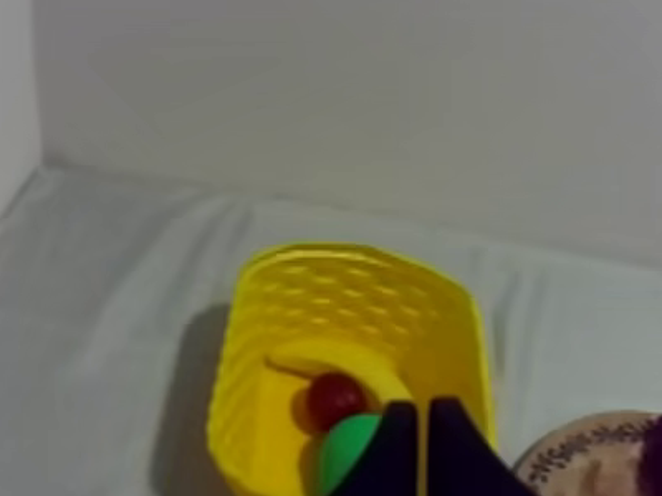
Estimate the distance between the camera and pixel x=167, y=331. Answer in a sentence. It's about 581 mm away.
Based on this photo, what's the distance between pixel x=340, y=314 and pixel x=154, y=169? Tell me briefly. Somewhere around 317 mm.
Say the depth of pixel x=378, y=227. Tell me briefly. About 729 mm from the camera.
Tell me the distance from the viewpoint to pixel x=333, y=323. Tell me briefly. Around 567 mm.
